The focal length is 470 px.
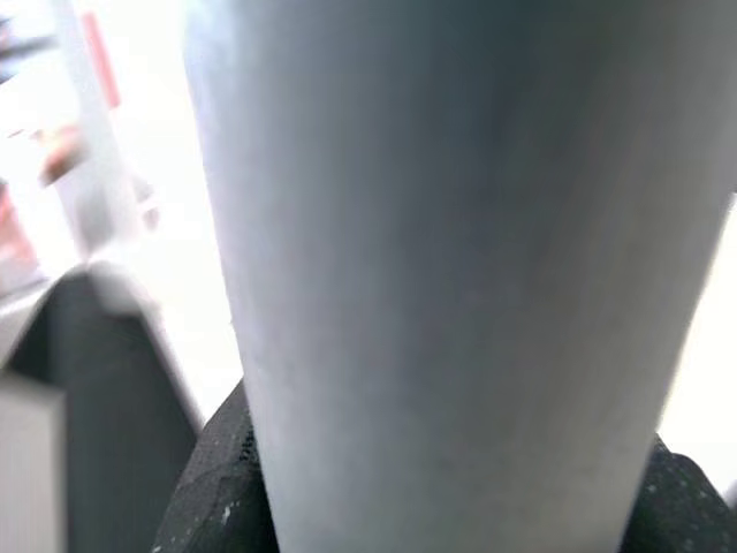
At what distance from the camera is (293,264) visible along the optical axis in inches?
1.87

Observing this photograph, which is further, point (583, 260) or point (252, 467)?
point (252, 467)

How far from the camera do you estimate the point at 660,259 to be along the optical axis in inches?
1.77

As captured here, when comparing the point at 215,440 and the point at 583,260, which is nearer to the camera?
the point at 583,260

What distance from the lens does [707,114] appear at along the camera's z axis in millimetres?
39

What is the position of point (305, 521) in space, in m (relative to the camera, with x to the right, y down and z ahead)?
(-0.008, 0.032, 0.060)

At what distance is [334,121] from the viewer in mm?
40

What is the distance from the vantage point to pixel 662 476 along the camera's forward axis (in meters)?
0.064

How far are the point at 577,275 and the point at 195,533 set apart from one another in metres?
0.052

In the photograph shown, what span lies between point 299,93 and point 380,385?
0.030 metres

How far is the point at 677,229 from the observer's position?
0.144ft

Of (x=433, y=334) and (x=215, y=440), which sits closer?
(x=433, y=334)

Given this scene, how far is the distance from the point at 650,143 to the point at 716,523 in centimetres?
5.2

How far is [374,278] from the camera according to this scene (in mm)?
44

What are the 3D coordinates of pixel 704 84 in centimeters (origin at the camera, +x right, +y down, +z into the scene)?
(2.7, -1.5, 3.8)

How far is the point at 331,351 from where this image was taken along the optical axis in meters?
0.050

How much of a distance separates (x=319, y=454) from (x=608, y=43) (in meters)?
0.051

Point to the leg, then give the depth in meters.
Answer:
(462,265), 0.042 meters
